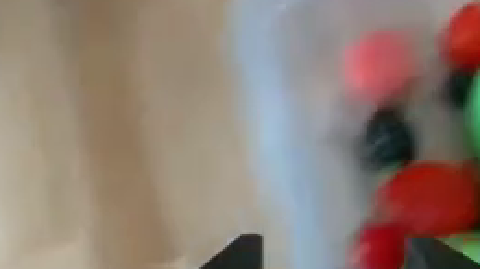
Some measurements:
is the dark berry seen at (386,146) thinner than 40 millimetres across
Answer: Yes
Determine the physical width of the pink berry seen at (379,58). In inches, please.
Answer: 1.1 inches
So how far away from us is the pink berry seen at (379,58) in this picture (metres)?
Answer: 0.227 metres
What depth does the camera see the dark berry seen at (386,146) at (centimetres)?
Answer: 22.8 centimetres
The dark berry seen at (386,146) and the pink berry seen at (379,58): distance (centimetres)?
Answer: 3.4 centimetres
